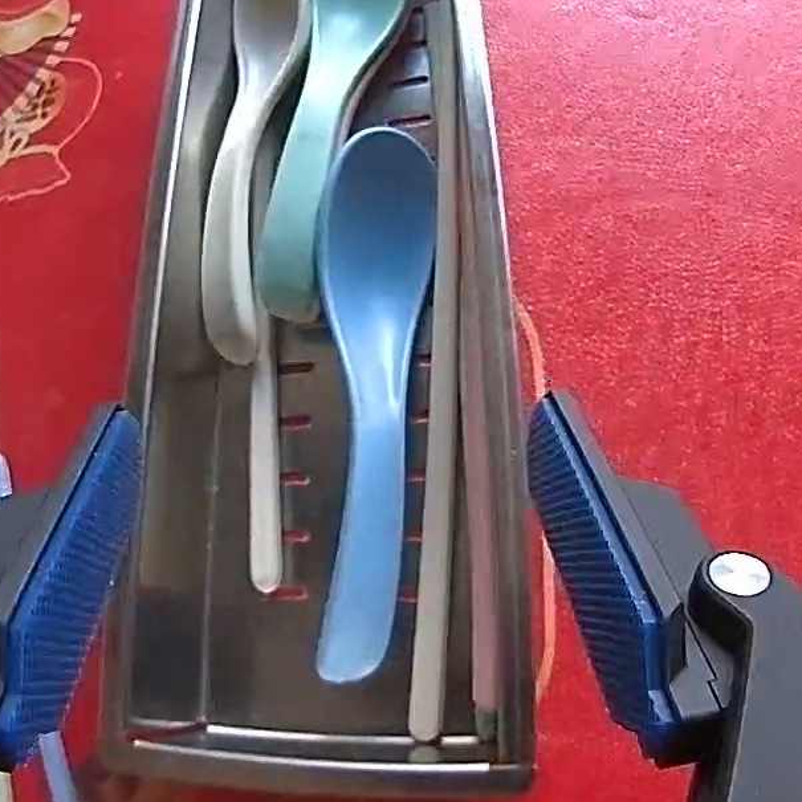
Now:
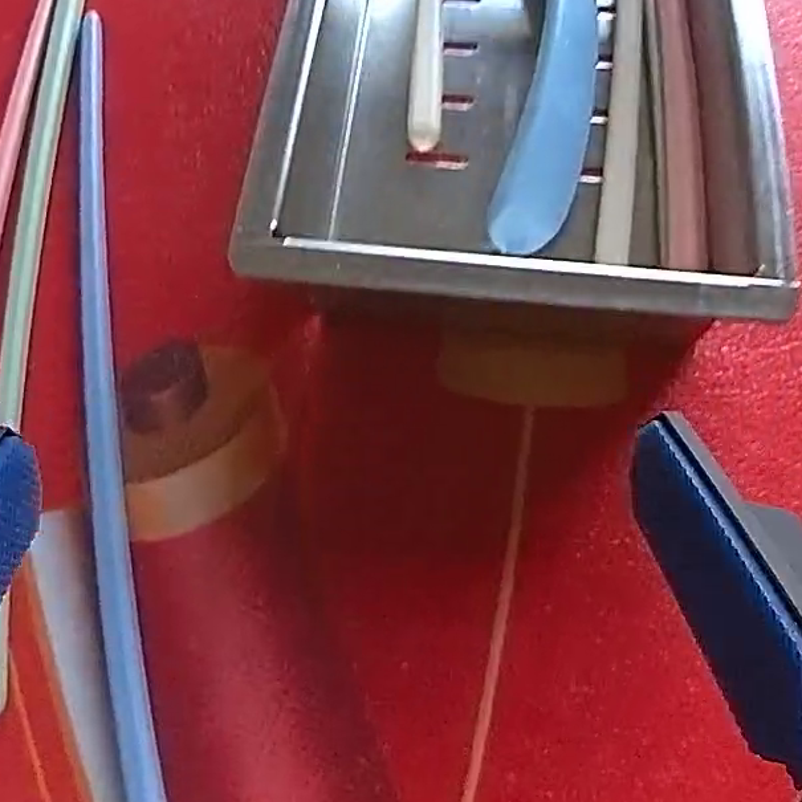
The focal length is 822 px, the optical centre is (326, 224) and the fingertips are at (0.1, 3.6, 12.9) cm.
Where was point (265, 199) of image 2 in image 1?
[116, 697]
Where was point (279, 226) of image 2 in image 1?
[131, 723]
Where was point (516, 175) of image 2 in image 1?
[334, 619]
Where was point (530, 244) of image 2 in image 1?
[355, 681]
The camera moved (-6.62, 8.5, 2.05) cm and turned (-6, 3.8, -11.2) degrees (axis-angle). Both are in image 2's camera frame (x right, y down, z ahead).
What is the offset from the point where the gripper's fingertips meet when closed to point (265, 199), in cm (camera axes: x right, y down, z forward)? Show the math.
Match in image 1: (116, 697)
Lens distortion: too large to triangulate
Estimated depth: about 14.2 cm
Right of the camera = (x - centre x) * depth / focal length = (265 - 326) * 14.2 / 822 = -1.1 cm
Down from the camera = (y - centre y) * depth / focal length = (199 - 224) * 14.2 / 822 = -0.4 cm
Offset = (right, down, depth) - fingertips = (-1.1, -0.4, 14.2) - (0.1, 3.6, 12.9) = (-1.2, -4.0, 1.3) cm
If I closed now, would that point be between the fingertips? no
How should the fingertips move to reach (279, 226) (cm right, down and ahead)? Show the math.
Match in image 1: (131, 723)
Lens distortion: too large to triangulate
Estimated depth: about 14.2 cm
Right of the camera = (x - centre x) * depth / focal length = (279 - 326) * 14.2 / 822 = -0.8 cm
Down from the camera = (y - centre y) * depth / focal length = (226 - 224) * 14.2 / 822 = 0.0 cm
Offset = (right, down, depth) - fingertips = (-0.8, 0.0, 14.2) - (0.1, 3.6, 12.9) = (-0.9, -3.6, 1.3) cm
If I closed now, would that point be between the fingertips? no
